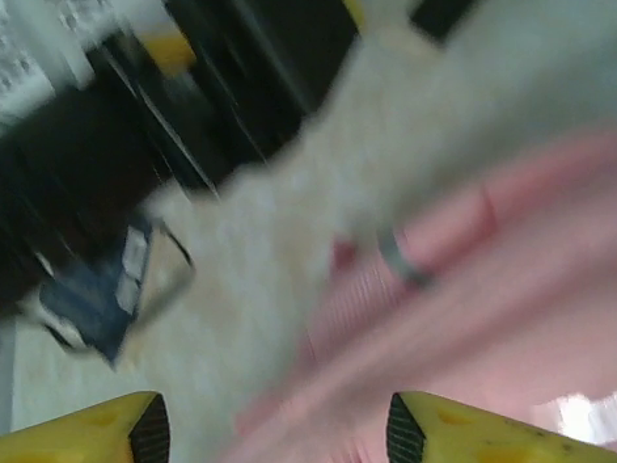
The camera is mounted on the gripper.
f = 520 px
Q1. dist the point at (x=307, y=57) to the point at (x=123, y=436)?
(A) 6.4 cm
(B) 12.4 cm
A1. B

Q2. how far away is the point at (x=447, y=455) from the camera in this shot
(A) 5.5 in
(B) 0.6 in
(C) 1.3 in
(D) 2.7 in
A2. D

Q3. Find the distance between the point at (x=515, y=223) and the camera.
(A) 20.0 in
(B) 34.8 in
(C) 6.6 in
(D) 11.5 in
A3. C

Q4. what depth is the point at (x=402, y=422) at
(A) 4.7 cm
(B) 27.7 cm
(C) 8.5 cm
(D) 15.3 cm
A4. C

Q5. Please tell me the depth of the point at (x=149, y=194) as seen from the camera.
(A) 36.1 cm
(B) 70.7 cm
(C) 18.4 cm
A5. C

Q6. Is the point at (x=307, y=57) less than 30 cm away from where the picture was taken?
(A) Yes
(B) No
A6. A

